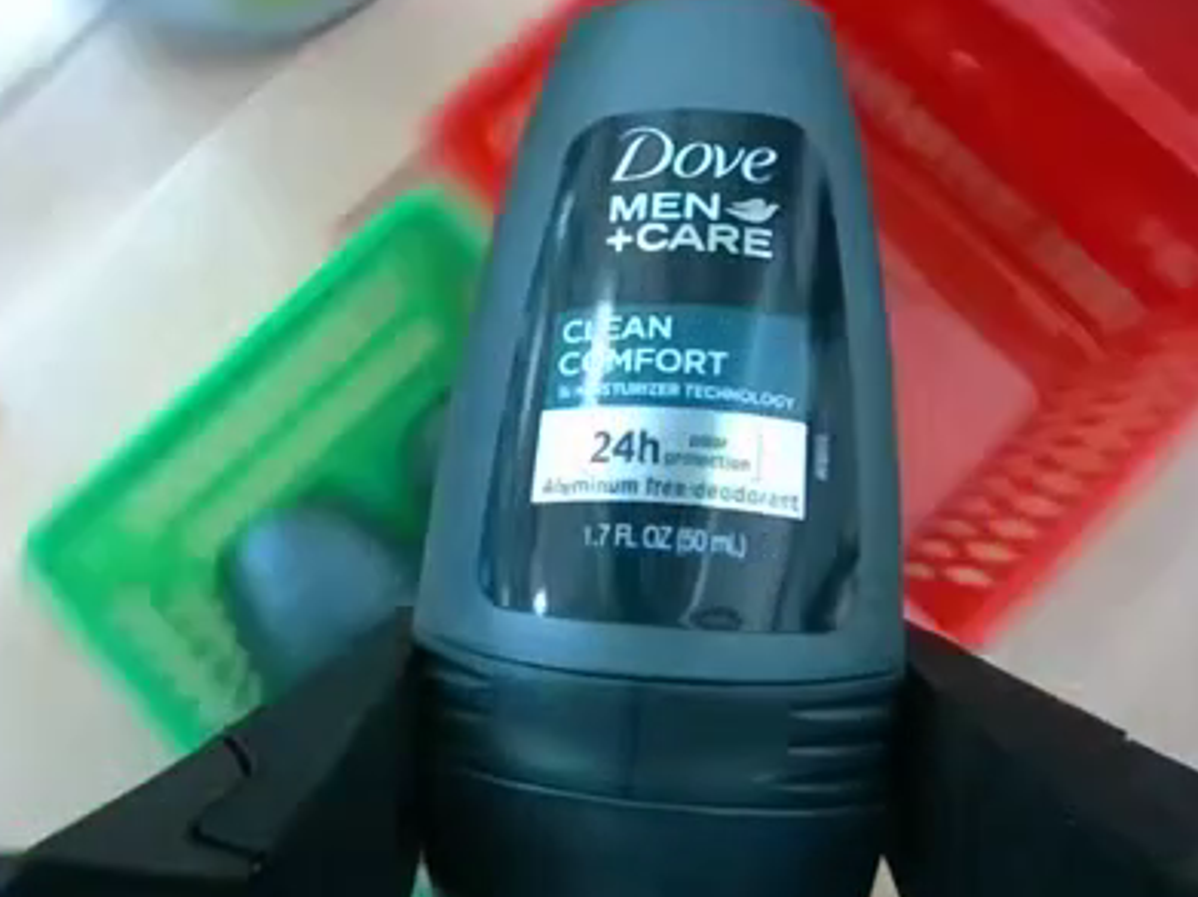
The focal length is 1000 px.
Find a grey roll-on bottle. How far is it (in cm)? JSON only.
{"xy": [660, 607], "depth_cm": 8.2}
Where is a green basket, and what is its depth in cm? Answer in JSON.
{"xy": [292, 420], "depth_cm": 22.5}
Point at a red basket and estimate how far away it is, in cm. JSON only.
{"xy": [1098, 255], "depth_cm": 24.0}
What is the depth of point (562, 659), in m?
0.082
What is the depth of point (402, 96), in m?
0.269
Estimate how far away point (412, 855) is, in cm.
9.4
